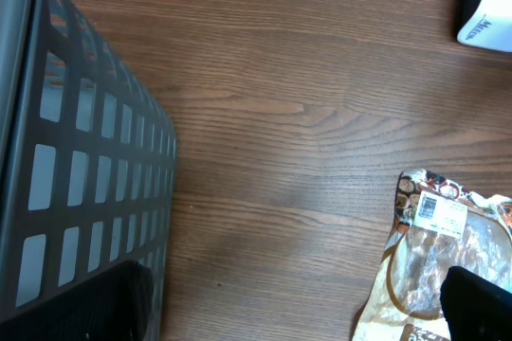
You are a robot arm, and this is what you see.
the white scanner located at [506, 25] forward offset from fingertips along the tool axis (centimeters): 29.6
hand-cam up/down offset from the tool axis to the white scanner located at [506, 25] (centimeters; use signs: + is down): -7.0
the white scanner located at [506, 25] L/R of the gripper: right
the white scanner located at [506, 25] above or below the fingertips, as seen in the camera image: above
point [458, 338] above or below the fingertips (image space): below
